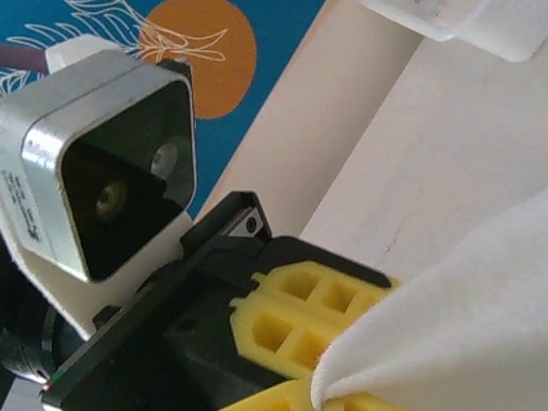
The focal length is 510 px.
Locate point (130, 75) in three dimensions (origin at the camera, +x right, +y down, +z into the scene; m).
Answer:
(-0.033, -0.030, 0.120)

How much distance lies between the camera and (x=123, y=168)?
0.12 m

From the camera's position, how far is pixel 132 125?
0.12m

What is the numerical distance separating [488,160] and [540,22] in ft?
0.45

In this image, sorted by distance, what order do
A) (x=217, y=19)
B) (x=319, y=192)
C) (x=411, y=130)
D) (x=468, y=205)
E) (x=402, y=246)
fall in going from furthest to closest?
(x=319, y=192) > (x=217, y=19) > (x=411, y=130) > (x=402, y=246) > (x=468, y=205)

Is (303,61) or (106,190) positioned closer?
(106,190)

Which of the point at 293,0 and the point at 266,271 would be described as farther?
the point at 293,0

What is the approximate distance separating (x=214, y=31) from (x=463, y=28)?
1.161 feet

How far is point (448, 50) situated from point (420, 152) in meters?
0.15

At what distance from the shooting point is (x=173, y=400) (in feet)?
0.47

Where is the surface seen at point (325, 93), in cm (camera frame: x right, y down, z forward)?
(7.6, -16.4, 74.5)

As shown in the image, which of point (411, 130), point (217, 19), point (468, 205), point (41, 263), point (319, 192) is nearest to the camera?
point (41, 263)

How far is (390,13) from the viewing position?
0.59 metres

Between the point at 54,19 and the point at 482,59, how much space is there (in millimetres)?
505

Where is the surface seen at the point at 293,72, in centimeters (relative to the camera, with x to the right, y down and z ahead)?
(2.8, -18.8, 72.5)

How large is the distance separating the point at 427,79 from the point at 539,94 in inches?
7.68

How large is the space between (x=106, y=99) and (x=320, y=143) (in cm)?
66.2

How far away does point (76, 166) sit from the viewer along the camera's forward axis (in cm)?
11.0

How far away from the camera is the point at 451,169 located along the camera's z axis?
0.52 meters

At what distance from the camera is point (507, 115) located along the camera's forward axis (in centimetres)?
48.4

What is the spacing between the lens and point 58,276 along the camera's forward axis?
0.483ft

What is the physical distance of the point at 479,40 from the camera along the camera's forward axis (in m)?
0.46

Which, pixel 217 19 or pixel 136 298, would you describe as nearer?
pixel 136 298
